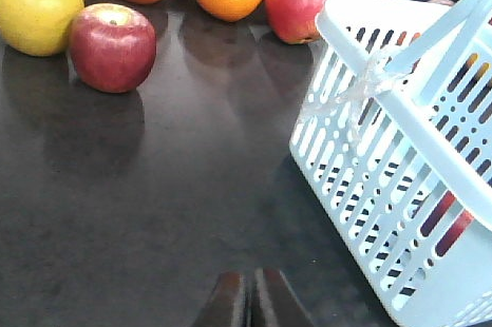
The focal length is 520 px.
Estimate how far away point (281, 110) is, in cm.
58.1
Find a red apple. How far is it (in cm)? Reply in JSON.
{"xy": [113, 42], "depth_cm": 46.5}
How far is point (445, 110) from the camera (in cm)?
53.3
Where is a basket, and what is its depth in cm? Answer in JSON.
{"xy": [447, 153], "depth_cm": 31.0}
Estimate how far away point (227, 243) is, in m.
0.41
